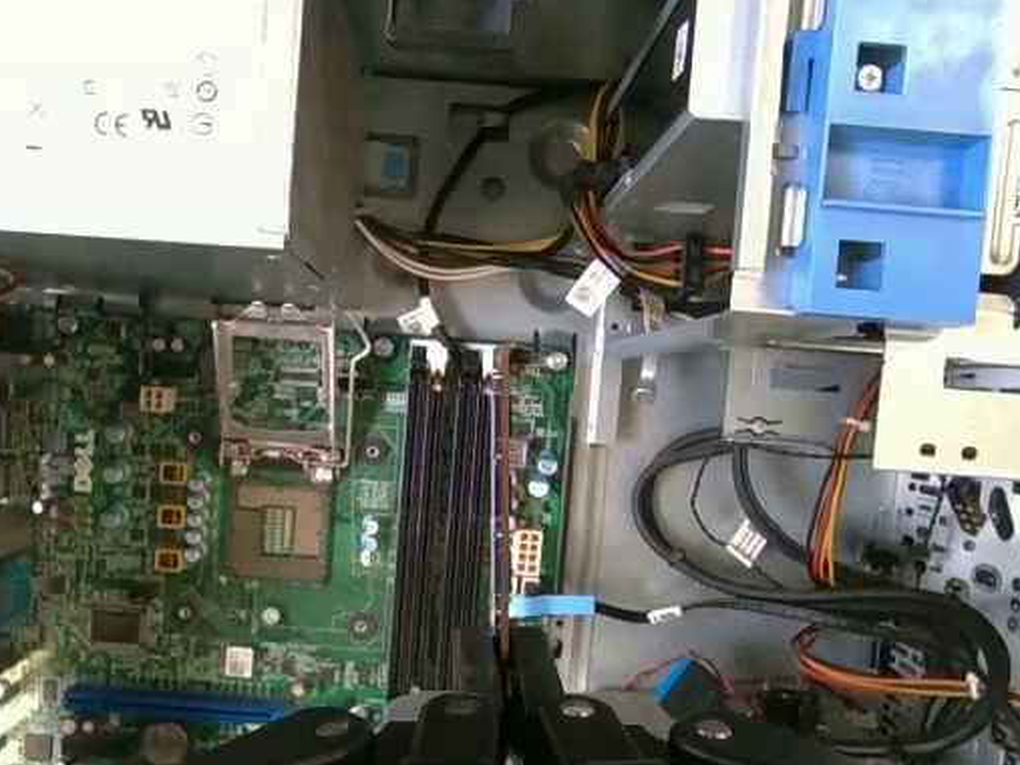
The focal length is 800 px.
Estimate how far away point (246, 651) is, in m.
0.339
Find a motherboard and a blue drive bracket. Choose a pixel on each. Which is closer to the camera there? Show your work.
Motherboard: pixel (214, 474), depth ≈ 33.3 cm
Blue drive bracket: pixel (898, 45), depth ≈ 17.4 cm
Compare the depths: 17.4 < 33.3
Closer to the camera: blue drive bracket
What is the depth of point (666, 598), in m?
0.353
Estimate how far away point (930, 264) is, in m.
0.177
